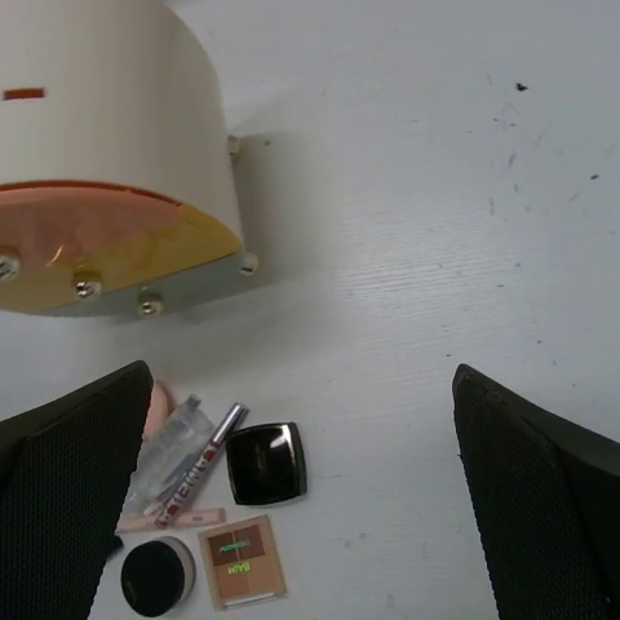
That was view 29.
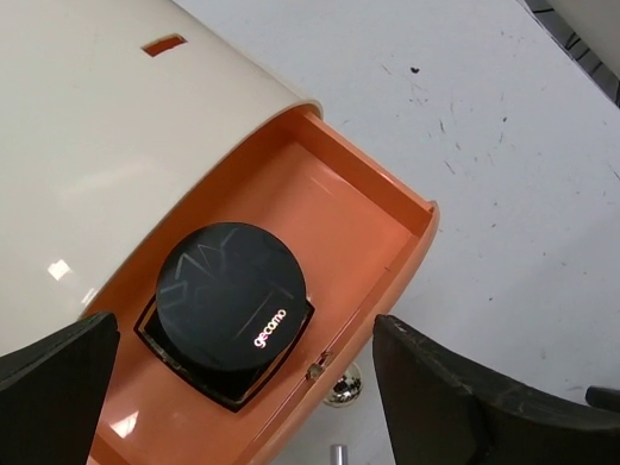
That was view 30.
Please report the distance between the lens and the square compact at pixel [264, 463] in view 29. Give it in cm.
I'd say 44 centimeters.
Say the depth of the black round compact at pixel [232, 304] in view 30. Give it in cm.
It's roughly 19 centimeters from the lens.
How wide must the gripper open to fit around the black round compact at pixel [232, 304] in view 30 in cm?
Roughly 6 centimeters.
